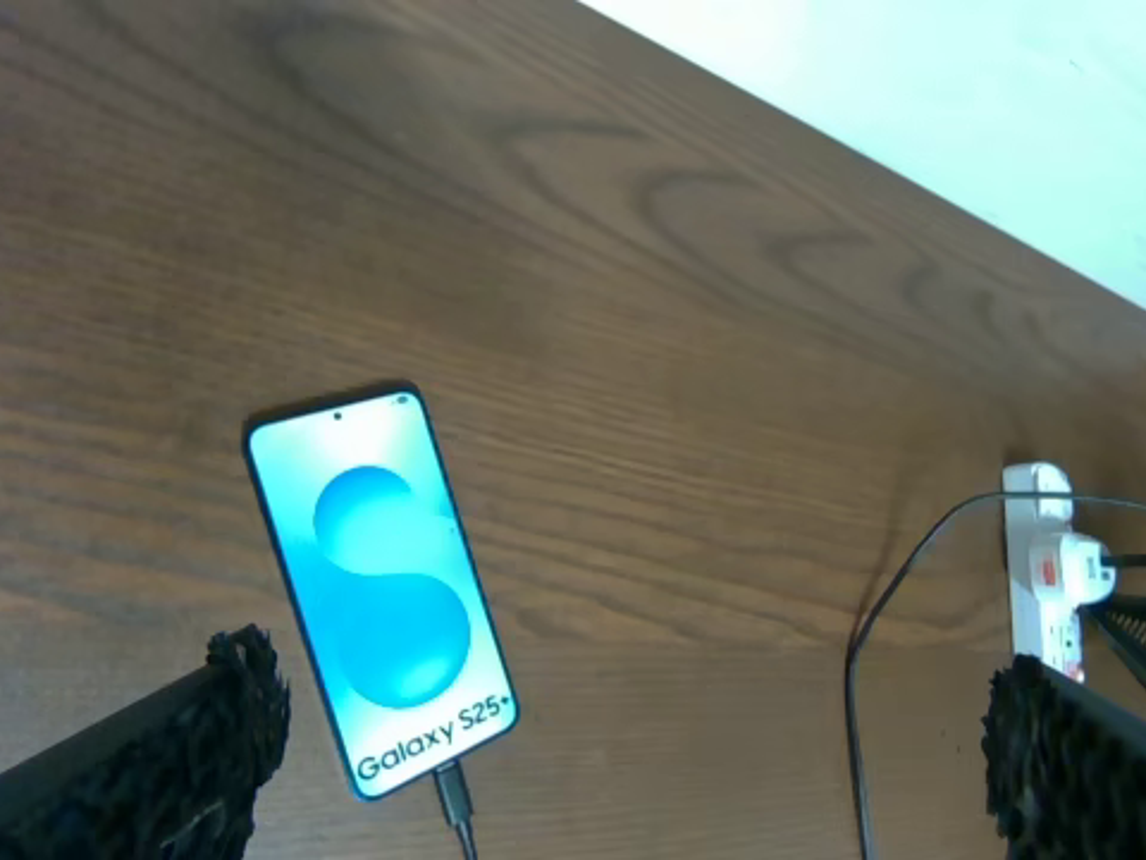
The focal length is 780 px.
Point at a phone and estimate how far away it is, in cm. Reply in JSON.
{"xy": [361, 517], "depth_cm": 31.9}
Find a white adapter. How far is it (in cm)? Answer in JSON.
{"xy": [1063, 576], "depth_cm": 53.6}
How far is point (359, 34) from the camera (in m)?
0.360
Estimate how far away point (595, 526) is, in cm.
39.1
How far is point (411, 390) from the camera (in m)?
0.348
